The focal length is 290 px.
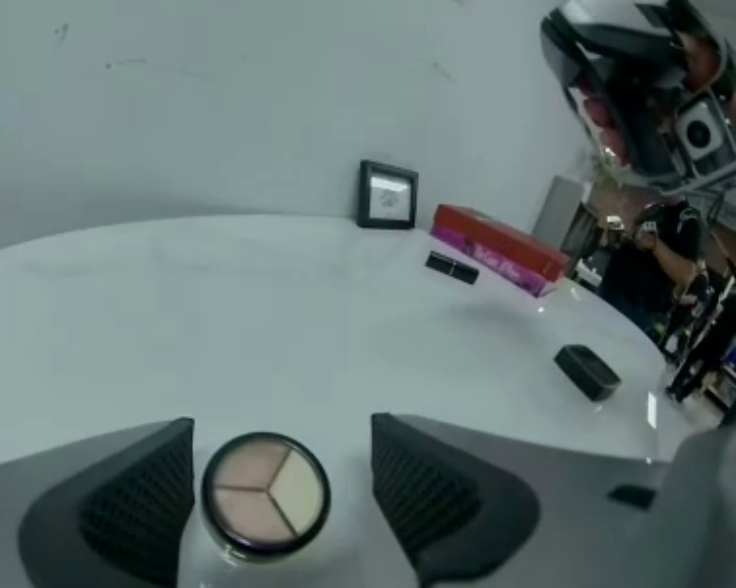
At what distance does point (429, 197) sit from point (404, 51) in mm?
309

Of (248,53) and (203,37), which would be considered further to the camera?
(248,53)

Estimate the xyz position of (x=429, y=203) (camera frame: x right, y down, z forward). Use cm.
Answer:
(14.4, -20.2, 67.1)

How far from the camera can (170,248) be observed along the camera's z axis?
0.798ft

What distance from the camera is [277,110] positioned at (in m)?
0.34

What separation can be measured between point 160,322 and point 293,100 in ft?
1.15

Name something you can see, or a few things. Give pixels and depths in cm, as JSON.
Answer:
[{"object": "round compact", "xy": [267, 491], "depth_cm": 8.1}]

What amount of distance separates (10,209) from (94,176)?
115mm

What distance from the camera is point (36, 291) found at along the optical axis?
12.5 cm

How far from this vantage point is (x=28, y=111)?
139 millimetres

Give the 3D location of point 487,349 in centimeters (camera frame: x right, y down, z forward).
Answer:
(11.7, 5.3, 29.3)

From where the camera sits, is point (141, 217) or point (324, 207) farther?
point (324, 207)

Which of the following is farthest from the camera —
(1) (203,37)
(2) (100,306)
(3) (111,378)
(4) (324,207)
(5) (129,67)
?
(4) (324,207)

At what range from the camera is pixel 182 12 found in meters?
0.20

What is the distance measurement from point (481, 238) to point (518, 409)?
1.259 feet

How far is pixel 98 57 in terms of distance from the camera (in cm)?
16.7

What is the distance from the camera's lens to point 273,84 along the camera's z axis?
0.32 meters

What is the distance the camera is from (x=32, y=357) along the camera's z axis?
0.09 m
